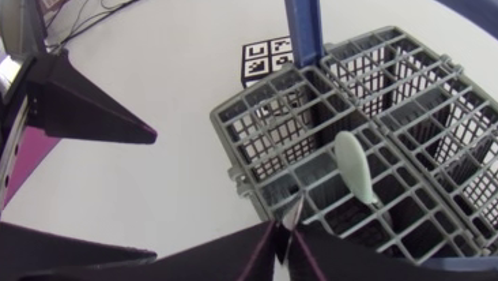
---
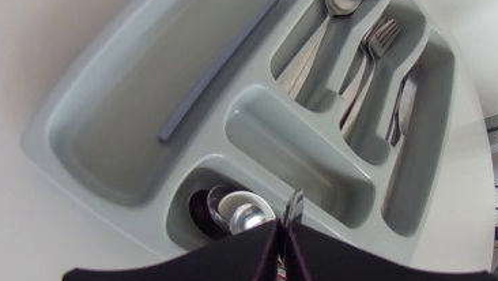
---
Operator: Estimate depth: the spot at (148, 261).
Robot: ~182 millimeters
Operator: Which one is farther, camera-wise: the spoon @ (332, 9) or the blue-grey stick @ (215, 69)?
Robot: the spoon
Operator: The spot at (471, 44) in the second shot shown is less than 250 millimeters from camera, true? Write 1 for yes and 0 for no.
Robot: 0
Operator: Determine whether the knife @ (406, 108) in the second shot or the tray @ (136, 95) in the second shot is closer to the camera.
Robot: the tray
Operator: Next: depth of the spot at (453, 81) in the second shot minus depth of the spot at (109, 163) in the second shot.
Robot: ~115 millimeters
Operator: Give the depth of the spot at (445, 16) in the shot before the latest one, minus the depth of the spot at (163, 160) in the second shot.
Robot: 176 millimeters
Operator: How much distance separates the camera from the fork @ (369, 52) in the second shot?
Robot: ~305 millimeters
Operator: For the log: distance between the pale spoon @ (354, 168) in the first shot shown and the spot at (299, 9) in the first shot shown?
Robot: ~100 millimeters
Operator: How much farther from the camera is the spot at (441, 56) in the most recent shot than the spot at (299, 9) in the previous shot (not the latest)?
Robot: 168 millimeters
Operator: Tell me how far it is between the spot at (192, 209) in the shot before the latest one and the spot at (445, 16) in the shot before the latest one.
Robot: ~437 millimeters
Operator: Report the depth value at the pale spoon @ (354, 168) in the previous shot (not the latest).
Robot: ~96 millimeters
